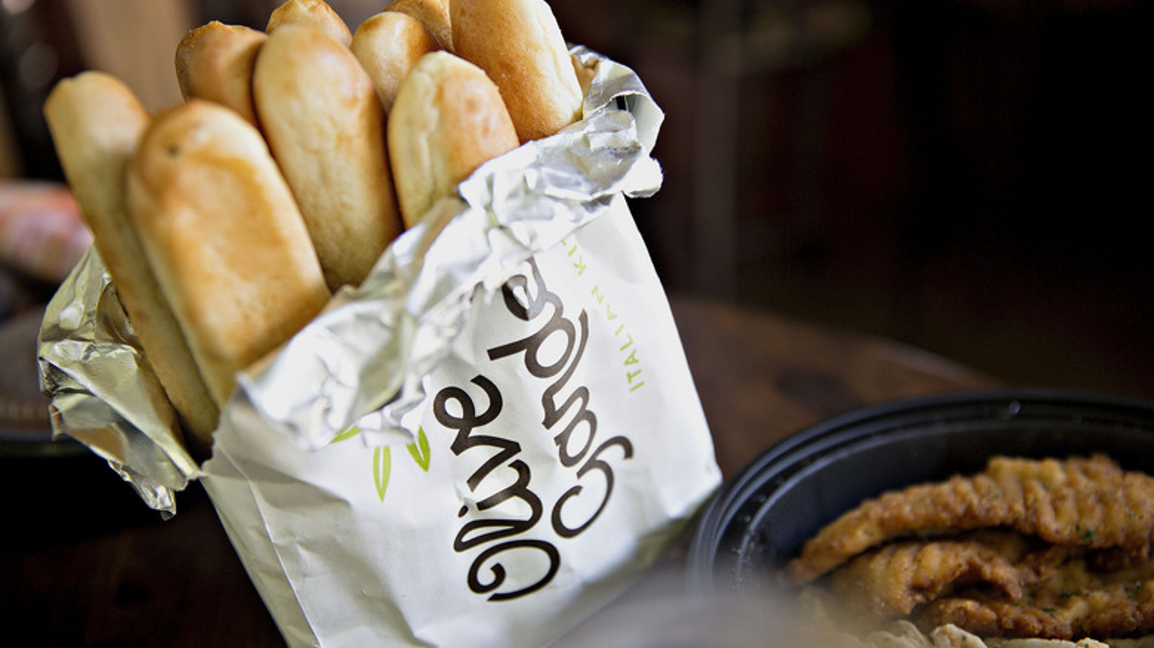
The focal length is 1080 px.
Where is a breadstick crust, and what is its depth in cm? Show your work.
Pixel: (101, 198)
Edges: (74, 77), (198, 447)
Size in the image = √((198 - 74)² + (447 - 77)²) = 390 px
Physical size ≈ 11.3 cm
Distance from the camera = focal length · physical size / size in the image = 1080 · 11.3 / 390 = 31.3 cm
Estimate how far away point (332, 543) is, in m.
0.342
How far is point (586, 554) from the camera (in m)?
0.394
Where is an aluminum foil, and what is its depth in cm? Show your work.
Pixel: (367, 317)
Edges: (56, 432), (660, 122)
Size in the image = √((660 - 56)² + (432 - 122)²) = 679 px
Physical size ≈ 20.5 cm
Distance from the camera = focal length · physical size / size in the image = 1080 · 20.5 / 679 = 32.6 cm
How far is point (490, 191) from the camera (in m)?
0.323
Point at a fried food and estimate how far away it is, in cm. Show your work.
Pixel: (929, 573)
Edges: (830, 589), (1026, 554)
Size in the image = √((1026 - 830)² + (589 - 554)²) = 199 px
Physical size ≈ 7.2 cm
Distance from the camera = focal length · physical size / size in the image = 1080 · 7.2 / 199 = 39.1 cm
